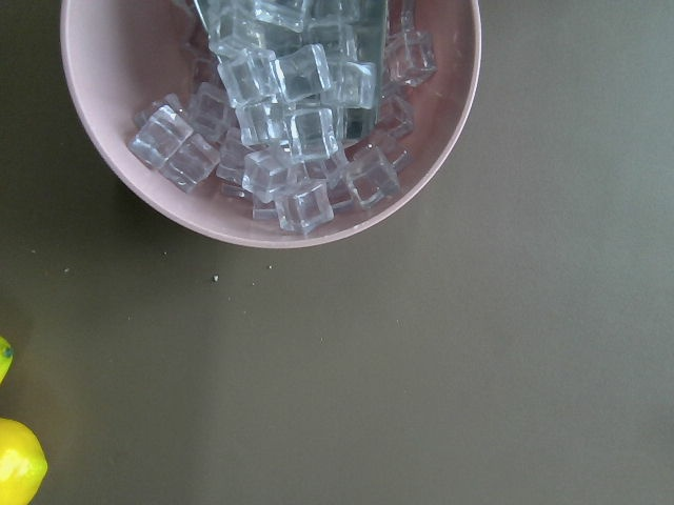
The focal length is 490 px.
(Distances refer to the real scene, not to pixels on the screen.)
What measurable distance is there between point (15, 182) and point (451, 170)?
0.29 metres

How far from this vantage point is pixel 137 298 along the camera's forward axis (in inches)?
13.02

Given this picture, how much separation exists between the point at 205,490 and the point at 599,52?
0.42 meters

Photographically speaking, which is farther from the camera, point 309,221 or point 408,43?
point 408,43

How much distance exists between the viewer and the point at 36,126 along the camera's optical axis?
31.8 centimetres

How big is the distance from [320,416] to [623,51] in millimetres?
336

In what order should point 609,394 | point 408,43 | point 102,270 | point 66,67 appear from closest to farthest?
point 66,67
point 408,43
point 102,270
point 609,394

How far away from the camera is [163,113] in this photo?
0.26 meters

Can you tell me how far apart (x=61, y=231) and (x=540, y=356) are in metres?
0.34

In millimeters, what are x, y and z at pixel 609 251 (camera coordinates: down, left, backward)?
(1, -196, -352)

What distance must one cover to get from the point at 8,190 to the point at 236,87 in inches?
7.33

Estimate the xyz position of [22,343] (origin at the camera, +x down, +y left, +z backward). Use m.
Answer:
(0.062, 0.213, -0.327)

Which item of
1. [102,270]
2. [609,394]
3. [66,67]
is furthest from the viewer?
[609,394]

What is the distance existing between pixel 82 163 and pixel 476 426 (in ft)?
1.08

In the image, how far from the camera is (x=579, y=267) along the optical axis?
35.2cm

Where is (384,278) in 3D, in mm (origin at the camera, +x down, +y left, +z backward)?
(19, -33, -342)

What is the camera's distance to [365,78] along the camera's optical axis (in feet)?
0.80

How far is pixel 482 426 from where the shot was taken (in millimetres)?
354

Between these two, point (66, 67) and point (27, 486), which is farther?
point (27, 486)

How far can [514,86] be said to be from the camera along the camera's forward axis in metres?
0.34

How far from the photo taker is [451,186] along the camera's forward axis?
34.1 cm

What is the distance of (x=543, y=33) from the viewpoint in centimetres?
33.8
